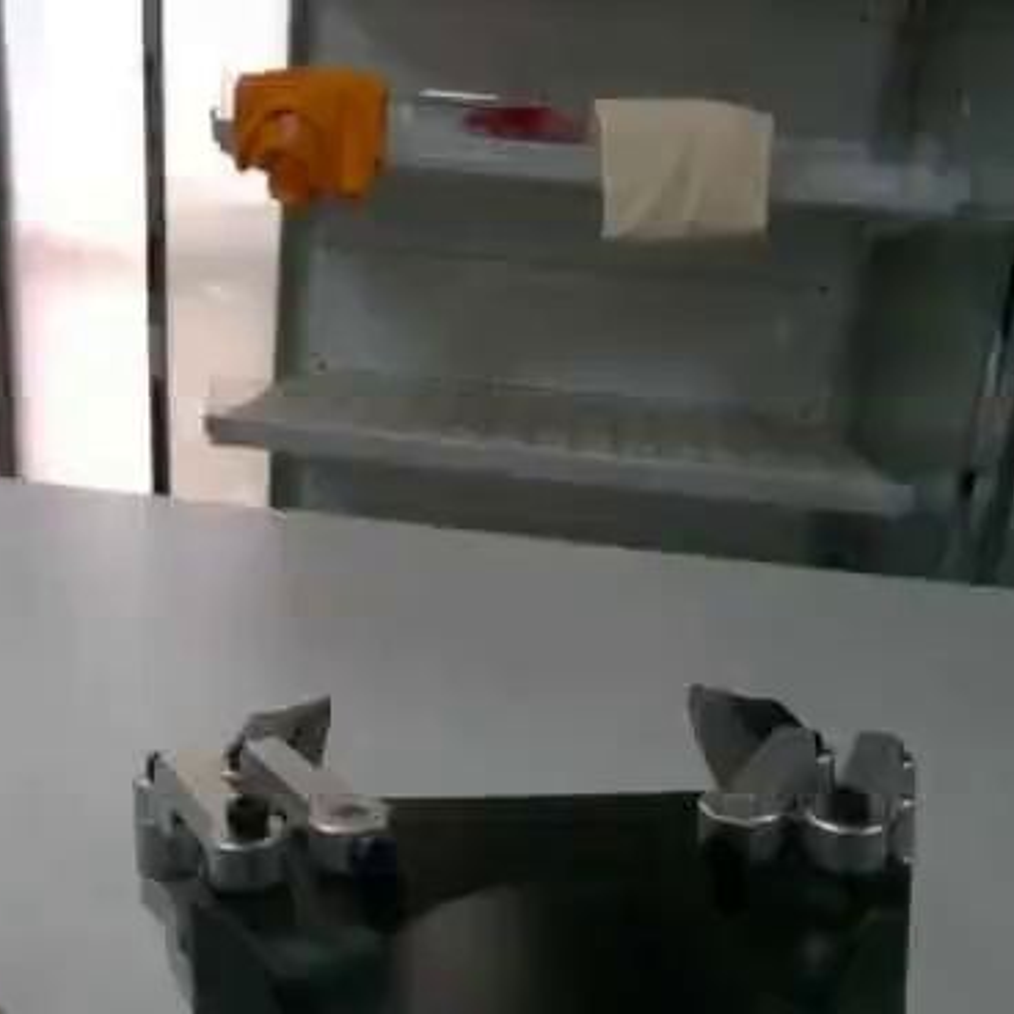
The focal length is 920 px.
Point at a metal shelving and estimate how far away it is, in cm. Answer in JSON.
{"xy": [610, 442], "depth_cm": 121.3}
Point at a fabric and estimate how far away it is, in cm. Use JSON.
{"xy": [684, 147], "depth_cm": 104.0}
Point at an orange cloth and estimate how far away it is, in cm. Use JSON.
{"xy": [309, 111], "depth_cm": 106.0}
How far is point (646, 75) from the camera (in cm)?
138.1
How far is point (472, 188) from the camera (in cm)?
141.9
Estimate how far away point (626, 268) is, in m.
1.43
